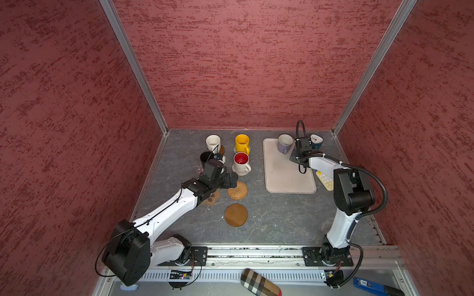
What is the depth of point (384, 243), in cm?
84.3
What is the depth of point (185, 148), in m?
1.143
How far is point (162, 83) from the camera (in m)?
1.004
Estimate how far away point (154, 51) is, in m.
0.868
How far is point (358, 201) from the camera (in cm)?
51.6
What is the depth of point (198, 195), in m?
0.573
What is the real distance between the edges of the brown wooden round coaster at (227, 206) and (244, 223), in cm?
11.5
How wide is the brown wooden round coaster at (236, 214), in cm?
11.0
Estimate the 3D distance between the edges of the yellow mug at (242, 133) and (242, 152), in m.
0.118
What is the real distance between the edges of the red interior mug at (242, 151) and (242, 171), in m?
0.109
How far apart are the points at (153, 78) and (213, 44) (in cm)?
40.0
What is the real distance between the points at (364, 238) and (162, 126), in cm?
130.9
